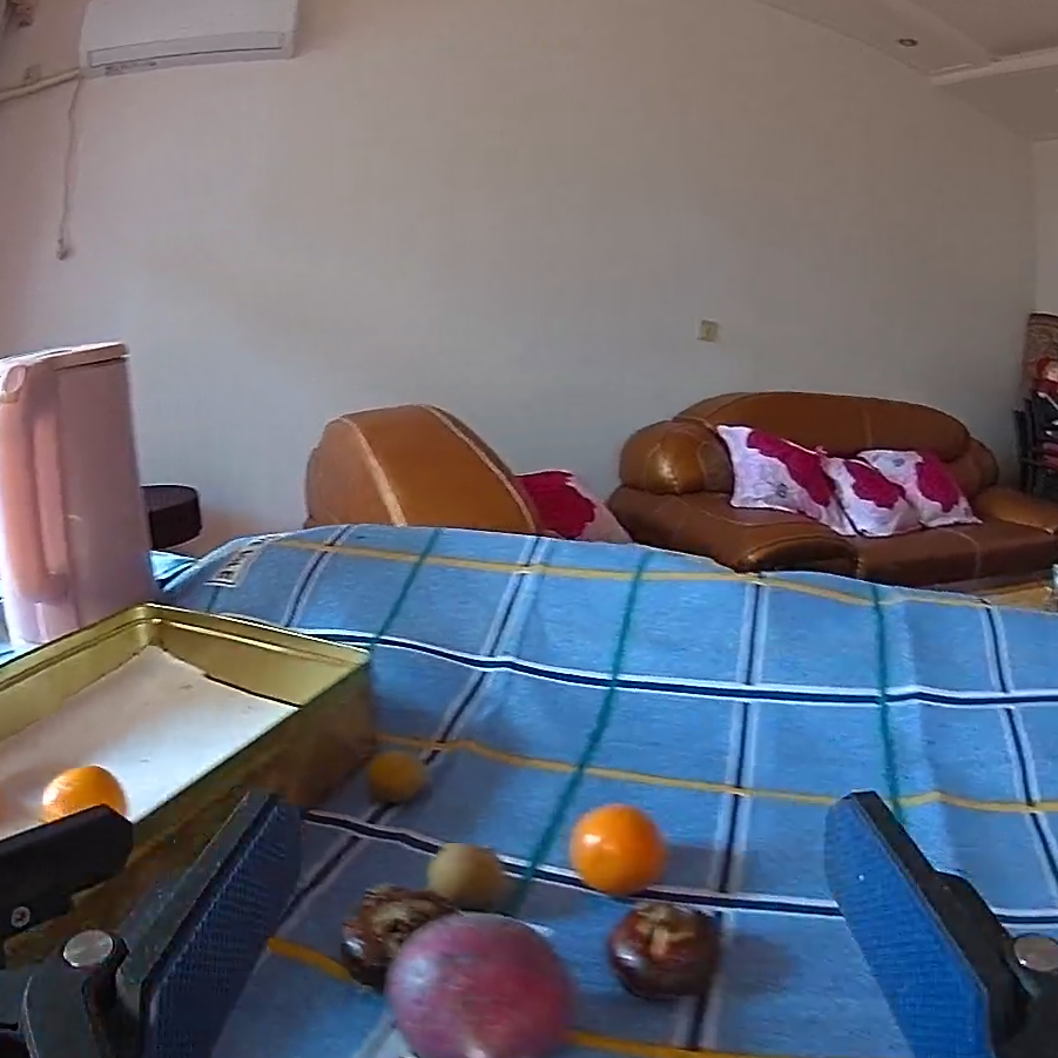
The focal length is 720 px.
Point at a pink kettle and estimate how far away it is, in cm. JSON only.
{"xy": [58, 413], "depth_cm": 39.9}
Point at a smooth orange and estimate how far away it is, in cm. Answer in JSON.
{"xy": [619, 854], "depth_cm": 25.5}
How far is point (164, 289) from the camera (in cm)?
206.4
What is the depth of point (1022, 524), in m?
2.751
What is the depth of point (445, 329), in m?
2.479
